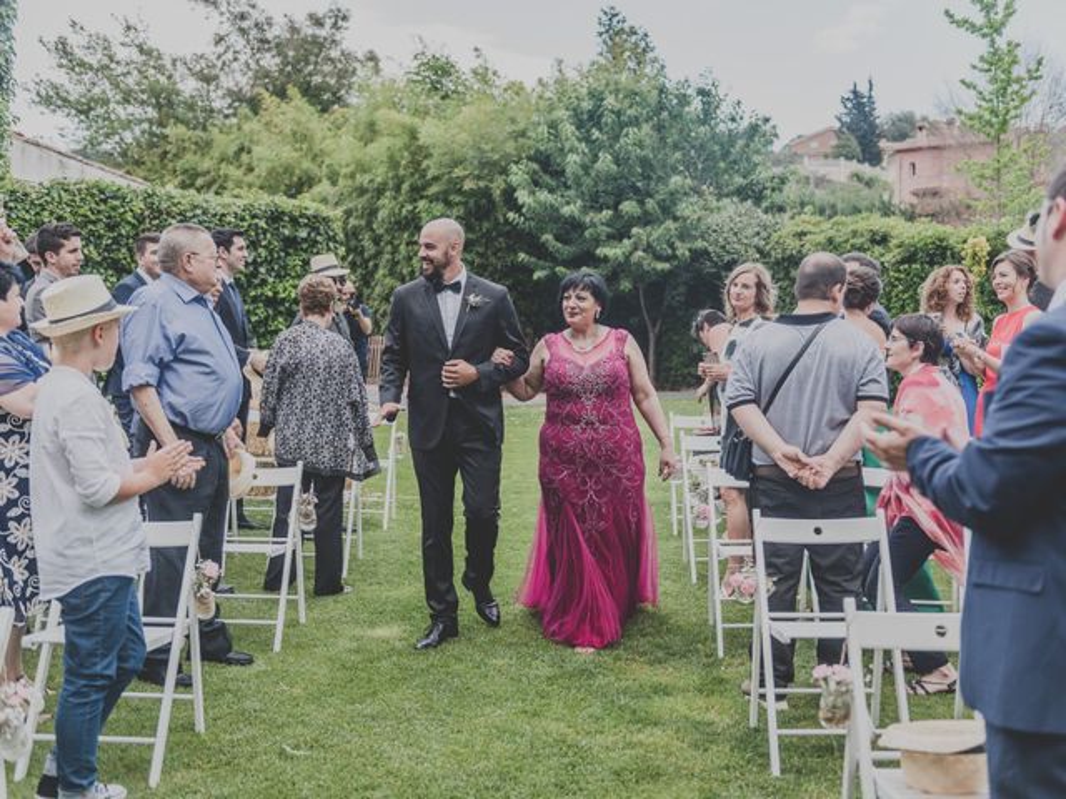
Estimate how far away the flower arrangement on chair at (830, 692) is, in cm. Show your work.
Endpoints: (832, 665), (834, 728)
True size ≈ 21.9 cm
Size in pixels = √((834 − 832)² + (728 − 665)²) = 63 px
Focal length ≈ 1100 px
Depth = focal length × true size ÷ size in pixels = 1100 × 21.9 ÷ 63 = 382.4 cm
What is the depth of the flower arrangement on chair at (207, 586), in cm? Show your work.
Endpoints: (208, 560), (203, 621)
True size ≈ 30.9 cm
Size in pixels = √((208 − 203)² + (621 − 560)²) = 61 px
Depth = focal length × true size ÷ size in pixels = 1100 × 30.9 ÷ 61 = 557.2 cm
